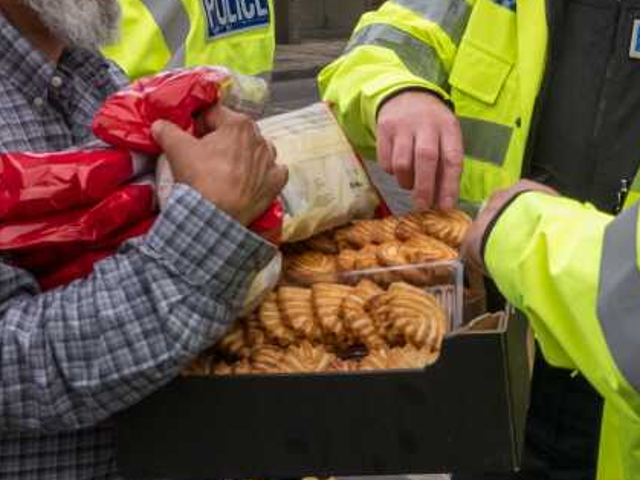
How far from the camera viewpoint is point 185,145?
1.99 m

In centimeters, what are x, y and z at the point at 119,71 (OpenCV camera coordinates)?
(-32, -28, 245)

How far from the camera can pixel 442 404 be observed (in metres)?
1.97

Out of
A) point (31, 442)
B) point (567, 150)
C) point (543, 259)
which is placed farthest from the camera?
point (567, 150)

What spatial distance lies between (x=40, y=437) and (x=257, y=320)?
346 millimetres

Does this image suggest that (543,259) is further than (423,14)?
No

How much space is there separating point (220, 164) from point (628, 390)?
0.64m

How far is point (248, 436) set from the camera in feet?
6.61

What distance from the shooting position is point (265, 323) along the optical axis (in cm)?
207

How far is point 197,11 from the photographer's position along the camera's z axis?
3331mm

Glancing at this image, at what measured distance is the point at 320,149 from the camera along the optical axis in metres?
2.27

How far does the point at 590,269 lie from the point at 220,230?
51cm

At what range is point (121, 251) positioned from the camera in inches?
78.8

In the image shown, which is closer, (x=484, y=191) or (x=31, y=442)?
(x=31, y=442)

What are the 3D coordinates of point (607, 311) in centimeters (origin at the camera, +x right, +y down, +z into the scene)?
(33, 8, 167)

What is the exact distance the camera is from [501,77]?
2.83m

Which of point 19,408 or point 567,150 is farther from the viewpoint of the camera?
point 567,150

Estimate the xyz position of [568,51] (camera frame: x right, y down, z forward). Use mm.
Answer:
(477, -363, 2781)

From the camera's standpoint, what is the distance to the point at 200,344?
6.42ft

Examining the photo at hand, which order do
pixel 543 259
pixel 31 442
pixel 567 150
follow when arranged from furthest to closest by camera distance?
pixel 567 150 → pixel 31 442 → pixel 543 259

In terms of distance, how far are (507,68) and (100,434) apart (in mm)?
1114

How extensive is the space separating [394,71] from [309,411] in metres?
0.95

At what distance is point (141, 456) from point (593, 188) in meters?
1.09
